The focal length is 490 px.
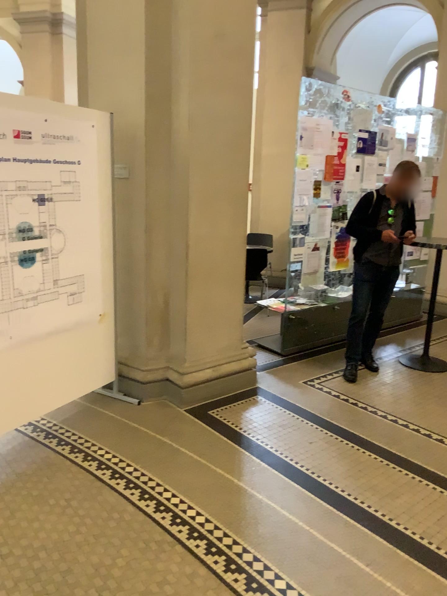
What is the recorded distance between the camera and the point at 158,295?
3500 mm

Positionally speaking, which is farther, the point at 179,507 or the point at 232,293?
the point at 232,293

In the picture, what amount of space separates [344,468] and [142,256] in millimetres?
1884

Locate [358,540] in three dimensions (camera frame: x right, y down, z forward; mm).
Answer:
(597, 1085, 2199)

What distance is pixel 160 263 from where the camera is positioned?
3447 millimetres

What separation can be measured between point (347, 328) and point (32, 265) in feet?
9.73

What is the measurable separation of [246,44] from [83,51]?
117 cm

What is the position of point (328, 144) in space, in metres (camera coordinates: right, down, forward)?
(0.92, -1.34, 4.38)

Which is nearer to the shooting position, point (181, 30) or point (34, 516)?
point (34, 516)

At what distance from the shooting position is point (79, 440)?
294 cm

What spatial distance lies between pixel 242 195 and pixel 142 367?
144cm

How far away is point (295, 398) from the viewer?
3.66 m

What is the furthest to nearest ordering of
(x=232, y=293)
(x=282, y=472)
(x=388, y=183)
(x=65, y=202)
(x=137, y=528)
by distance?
1. (x=388, y=183)
2. (x=232, y=293)
3. (x=65, y=202)
4. (x=282, y=472)
5. (x=137, y=528)

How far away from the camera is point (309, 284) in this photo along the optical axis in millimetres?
4594

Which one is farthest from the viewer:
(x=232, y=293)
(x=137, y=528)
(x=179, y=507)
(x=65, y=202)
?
(x=232, y=293)

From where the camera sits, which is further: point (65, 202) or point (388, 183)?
point (388, 183)

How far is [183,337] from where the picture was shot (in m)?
3.49

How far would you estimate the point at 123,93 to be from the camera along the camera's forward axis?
3258 mm

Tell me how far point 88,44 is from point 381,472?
3.31 metres

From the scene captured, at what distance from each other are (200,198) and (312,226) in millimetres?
1488

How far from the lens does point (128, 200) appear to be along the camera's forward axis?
3395 mm

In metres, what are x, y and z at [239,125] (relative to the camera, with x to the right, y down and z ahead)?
(0.10, -1.16, 3.36)

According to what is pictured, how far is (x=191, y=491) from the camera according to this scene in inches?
98.6
